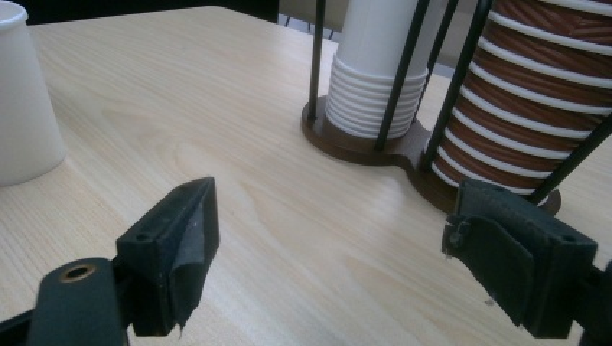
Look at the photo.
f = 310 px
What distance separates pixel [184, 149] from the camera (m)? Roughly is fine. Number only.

0.24

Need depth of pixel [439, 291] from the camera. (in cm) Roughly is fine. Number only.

16

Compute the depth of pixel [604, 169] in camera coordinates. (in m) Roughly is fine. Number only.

0.28

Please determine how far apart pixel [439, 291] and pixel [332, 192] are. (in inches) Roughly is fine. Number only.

4

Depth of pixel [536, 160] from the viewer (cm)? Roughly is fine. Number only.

18

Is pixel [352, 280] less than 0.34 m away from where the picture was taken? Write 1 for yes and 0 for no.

1

